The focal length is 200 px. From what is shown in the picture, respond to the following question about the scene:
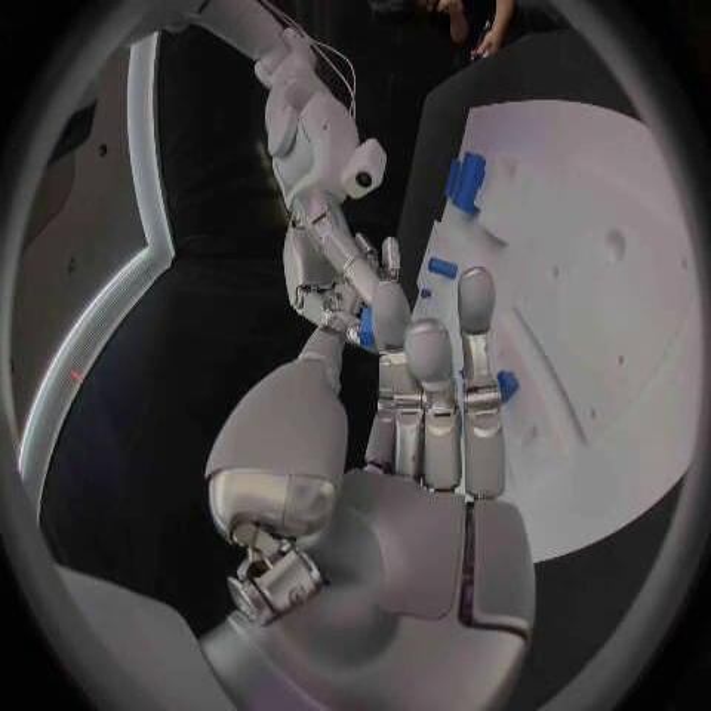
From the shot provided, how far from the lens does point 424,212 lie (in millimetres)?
401

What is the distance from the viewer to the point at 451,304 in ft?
0.838

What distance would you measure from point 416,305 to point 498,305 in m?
0.238

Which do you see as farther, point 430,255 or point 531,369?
point 430,255

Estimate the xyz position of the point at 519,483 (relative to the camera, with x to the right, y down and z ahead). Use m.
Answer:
(0.131, 0.084, 0.120)

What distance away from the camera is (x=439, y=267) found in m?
0.234

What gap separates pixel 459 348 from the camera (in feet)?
0.776

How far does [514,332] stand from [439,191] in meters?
0.296

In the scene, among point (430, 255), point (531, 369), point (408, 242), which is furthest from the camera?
point (408, 242)

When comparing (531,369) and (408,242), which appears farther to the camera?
(408,242)

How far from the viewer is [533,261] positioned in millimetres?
125

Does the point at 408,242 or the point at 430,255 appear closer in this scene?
the point at 430,255

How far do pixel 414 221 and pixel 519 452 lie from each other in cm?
48.4

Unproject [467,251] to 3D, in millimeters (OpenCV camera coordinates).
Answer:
(144, -109, 230)

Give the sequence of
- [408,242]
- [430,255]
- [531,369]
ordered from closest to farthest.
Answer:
1. [531,369]
2. [430,255]
3. [408,242]

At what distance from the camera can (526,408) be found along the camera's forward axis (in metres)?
0.122

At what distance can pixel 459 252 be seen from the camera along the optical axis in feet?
0.772

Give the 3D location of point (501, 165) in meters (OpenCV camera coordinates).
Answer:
(0.147, -0.156, 0.141)

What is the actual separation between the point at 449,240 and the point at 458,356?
0.463 feet

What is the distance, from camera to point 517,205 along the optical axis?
0.133 meters

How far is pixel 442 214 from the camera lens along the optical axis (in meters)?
0.312

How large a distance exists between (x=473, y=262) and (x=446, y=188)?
5.07 inches

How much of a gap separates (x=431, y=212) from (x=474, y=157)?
0.652 feet
